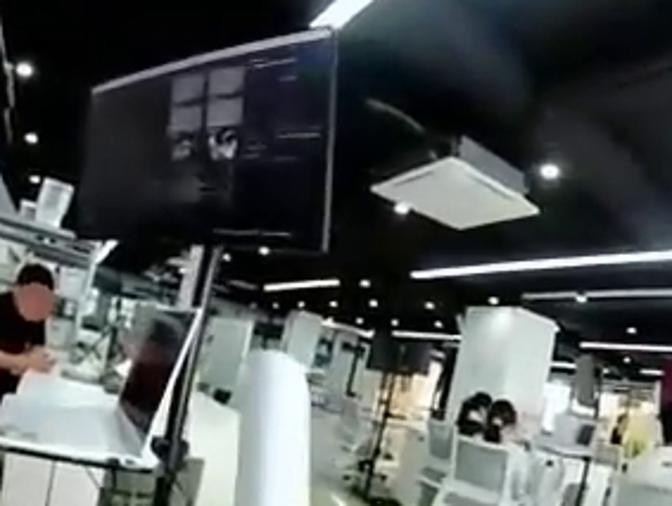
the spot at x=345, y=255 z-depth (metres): 5.4
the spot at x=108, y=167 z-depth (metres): 0.9
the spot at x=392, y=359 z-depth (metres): 5.0
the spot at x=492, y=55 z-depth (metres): 2.5
